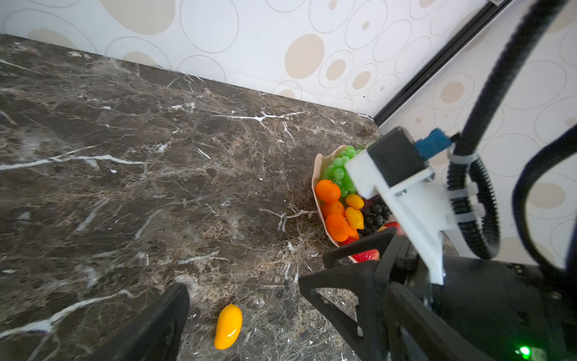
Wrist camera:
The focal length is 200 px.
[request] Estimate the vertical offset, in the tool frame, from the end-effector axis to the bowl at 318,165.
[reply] down: 54 mm
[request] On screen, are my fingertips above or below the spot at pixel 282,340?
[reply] above
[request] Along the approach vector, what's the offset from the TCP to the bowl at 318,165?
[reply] 275 mm
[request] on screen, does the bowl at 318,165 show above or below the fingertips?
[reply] above
